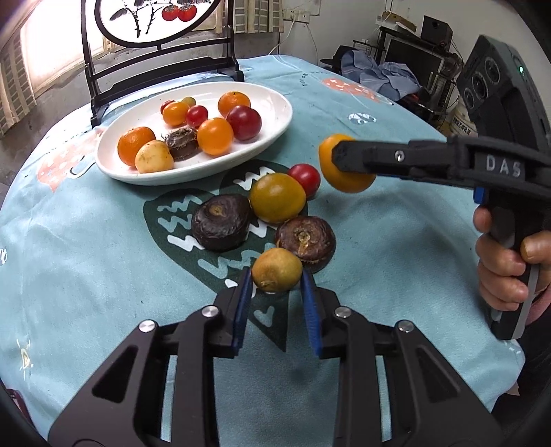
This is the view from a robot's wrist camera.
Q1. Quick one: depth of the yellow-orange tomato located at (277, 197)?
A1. About 5.8 inches

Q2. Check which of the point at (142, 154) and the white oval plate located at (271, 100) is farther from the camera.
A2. The white oval plate located at (271, 100)

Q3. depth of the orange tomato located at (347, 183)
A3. About 4.9 inches

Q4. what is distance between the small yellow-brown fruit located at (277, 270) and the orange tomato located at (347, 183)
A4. About 2.6 inches

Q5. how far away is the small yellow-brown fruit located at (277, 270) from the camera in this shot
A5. About 4.3 inches

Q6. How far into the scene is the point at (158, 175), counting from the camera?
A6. About 5.7 inches

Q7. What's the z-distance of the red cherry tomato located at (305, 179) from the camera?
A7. About 6.7 inches

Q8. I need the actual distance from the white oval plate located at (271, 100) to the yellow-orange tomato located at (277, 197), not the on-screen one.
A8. About 7.7 inches

